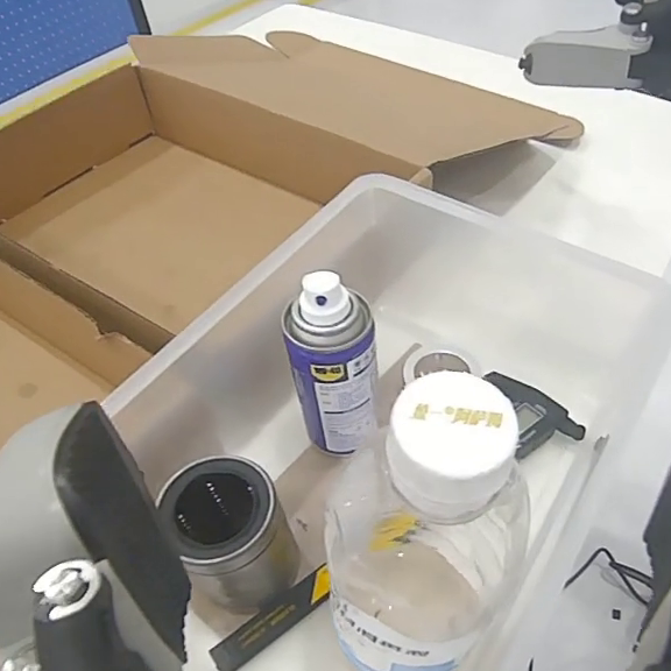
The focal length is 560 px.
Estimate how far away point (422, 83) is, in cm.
59.8
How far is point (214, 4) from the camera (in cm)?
256.6
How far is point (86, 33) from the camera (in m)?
2.162
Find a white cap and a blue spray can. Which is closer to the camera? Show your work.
White cap: pixel (454, 443), depth: about 13.9 cm
Blue spray can: pixel (327, 364), depth: about 26.2 cm
Depths: 13.9 < 26.2
Closer to the camera: white cap
